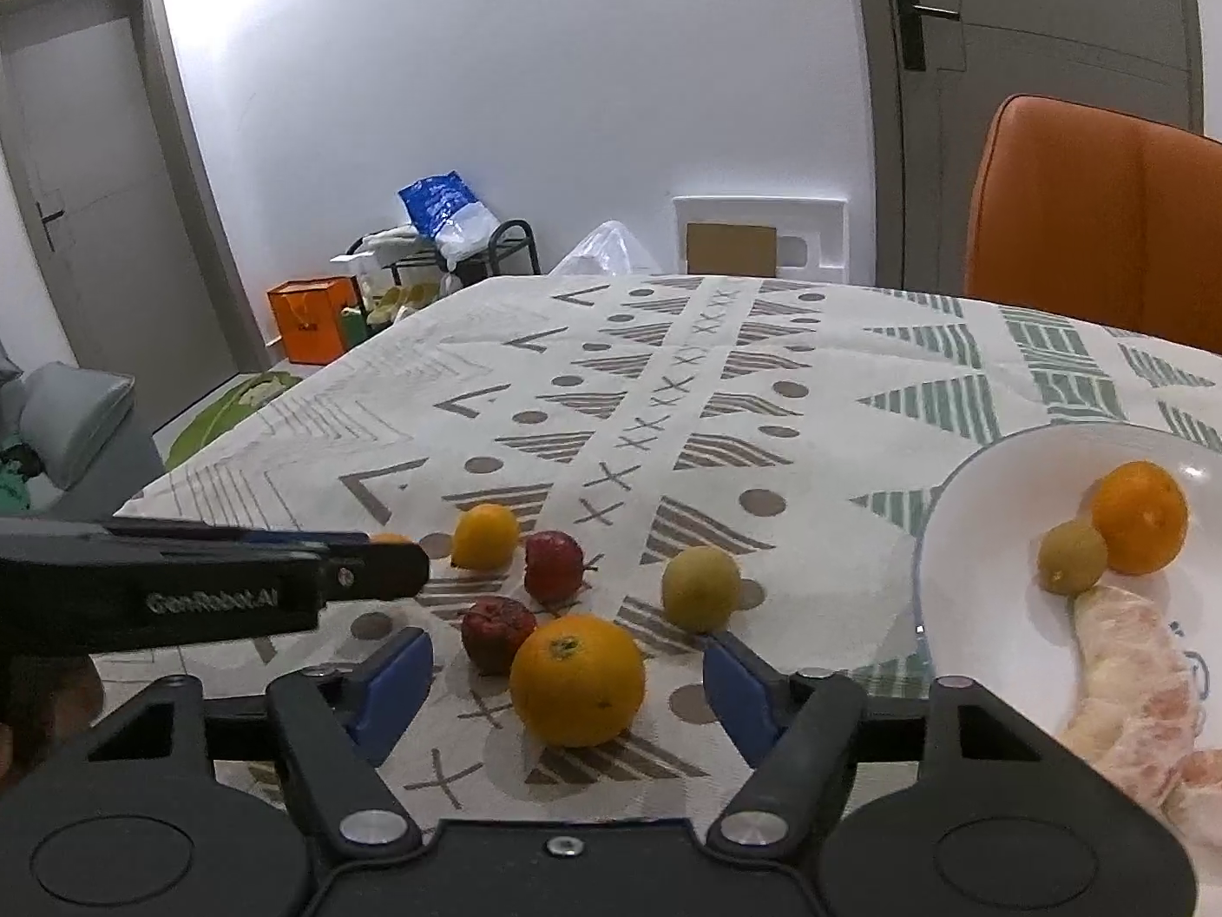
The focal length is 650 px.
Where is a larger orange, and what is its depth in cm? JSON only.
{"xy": [578, 674], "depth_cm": 16.6}
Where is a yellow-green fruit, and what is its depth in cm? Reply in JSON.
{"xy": [703, 577], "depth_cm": 20.0}
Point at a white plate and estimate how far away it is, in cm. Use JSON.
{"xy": [988, 623], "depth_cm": 16.3}
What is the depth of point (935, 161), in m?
1.207
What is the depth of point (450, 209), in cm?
179.3
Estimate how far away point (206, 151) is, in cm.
210.7
